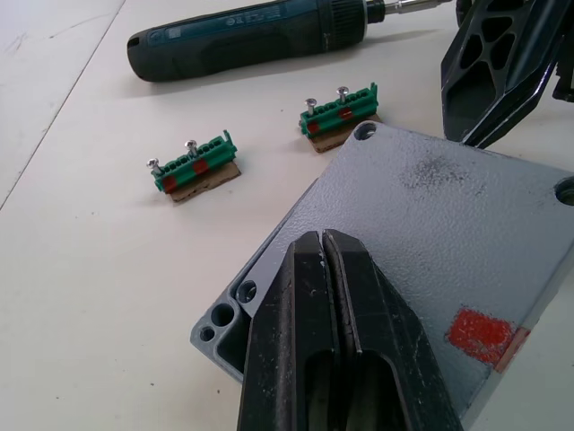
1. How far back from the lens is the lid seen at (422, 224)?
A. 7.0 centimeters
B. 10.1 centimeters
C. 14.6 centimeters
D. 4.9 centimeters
B. 10.1 centimeters
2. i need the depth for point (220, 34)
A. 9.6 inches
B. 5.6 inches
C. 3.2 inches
A. 9.6 inches
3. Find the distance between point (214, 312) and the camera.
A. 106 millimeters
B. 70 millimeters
A. 106 millimeters
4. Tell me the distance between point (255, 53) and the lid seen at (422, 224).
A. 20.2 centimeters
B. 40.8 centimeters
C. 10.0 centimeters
A. 20.2 centimeters
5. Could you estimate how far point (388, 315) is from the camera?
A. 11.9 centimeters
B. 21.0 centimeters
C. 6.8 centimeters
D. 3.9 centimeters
C. 6.8 centimeters
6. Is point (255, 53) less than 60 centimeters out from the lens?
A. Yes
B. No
A. Yes
